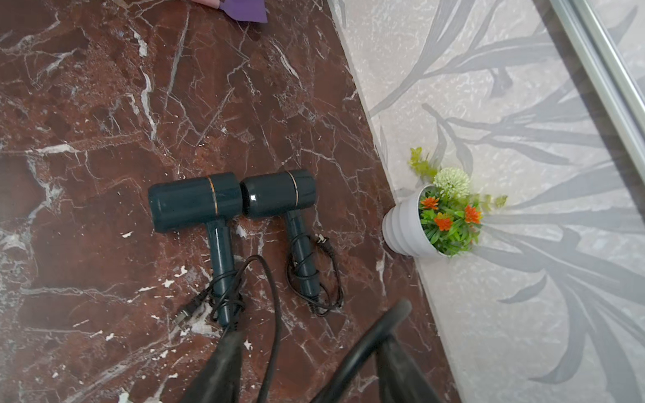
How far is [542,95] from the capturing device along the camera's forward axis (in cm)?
44.6

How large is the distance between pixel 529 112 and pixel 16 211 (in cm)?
73.1

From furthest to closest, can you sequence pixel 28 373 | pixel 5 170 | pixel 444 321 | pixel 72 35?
1. pixel 444 321
2. pixel 72 35
3. pixel 5 170
4. pixel 28 373

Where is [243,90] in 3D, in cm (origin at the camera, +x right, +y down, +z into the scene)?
(-15.5, -20.2, 52.4)

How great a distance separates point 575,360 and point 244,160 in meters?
0.61

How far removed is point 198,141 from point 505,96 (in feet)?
1.72

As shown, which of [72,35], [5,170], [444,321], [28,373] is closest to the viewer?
[28,373]

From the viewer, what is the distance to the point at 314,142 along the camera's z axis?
0.58 meters

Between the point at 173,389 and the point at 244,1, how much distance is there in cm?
65.1

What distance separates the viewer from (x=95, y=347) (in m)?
0.33

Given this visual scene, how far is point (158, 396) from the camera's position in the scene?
34.7cm

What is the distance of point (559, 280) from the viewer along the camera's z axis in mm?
470

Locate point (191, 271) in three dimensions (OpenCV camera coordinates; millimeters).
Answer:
(-192, 94, 400)

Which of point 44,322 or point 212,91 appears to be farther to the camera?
point 212,91

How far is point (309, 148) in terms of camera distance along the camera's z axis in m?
0.57

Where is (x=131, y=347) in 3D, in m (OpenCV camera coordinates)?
(-0.240, 0.169, 0.344)

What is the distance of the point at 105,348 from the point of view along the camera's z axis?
1.082 feet

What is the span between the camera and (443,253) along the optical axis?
51.4 centimetres

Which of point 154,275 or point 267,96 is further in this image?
point 267,96

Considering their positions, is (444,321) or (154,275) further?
(444,321)

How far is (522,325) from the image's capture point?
0.52 metres

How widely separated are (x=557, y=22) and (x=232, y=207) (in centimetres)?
53.8

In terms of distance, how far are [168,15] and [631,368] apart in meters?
0.89
